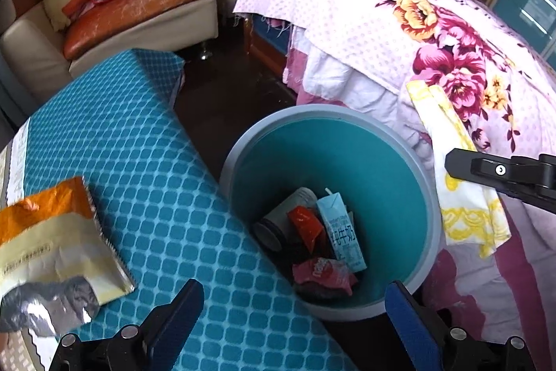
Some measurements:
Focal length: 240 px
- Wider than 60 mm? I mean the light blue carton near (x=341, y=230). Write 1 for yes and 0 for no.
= 0
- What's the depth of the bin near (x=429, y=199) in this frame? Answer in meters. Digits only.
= 0.244
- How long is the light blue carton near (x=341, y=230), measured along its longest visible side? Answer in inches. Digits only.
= 4.7
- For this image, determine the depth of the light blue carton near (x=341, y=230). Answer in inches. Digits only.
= 13.6
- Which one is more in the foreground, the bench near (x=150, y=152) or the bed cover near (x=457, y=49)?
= bench
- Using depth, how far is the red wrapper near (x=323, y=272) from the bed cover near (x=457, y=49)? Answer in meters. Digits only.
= 0.344
